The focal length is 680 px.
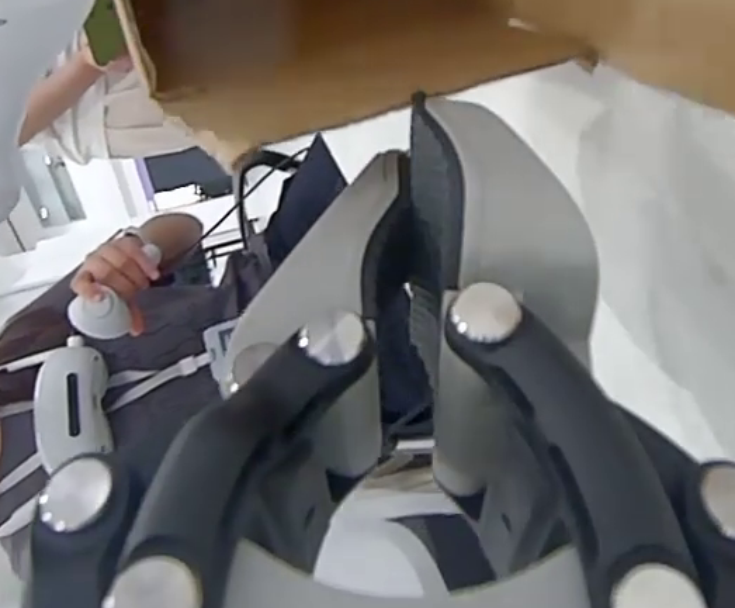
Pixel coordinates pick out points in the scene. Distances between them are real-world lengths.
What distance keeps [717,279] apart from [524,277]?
0.037 m

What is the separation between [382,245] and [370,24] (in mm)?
60

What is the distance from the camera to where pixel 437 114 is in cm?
10.4

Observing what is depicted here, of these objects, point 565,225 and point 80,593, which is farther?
point 565,225

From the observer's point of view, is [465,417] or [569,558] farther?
[465,417]

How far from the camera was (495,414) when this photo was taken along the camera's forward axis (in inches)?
3.33

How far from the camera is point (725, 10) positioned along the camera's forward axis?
76mm

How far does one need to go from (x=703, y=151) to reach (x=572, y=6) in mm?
35

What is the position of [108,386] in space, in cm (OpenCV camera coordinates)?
(-32.7, 9.9, 91.1)

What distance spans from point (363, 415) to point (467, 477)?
0.019 m

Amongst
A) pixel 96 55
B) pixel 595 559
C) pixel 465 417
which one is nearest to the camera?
pixel 595 559

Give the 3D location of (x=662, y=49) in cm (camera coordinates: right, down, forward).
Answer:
(4.4, -3.7, 9.2)

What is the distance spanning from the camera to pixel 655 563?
2.50 inches

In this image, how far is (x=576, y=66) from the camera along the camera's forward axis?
0.402 ft

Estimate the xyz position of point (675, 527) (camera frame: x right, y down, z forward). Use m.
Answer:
(0.029, 0.021, 0.066)

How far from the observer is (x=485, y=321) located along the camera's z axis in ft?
0.272

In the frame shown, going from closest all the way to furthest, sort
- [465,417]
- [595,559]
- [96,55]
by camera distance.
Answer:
[595,559] → [465,417] → [96,55]

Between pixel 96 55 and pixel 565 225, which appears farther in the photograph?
pixel 96 55

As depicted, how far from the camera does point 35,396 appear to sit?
0.858 metres

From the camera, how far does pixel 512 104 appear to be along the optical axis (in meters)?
0.158

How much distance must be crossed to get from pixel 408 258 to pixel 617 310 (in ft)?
0.184

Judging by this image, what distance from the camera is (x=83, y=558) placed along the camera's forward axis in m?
0.073

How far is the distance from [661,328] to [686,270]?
1.9 cm
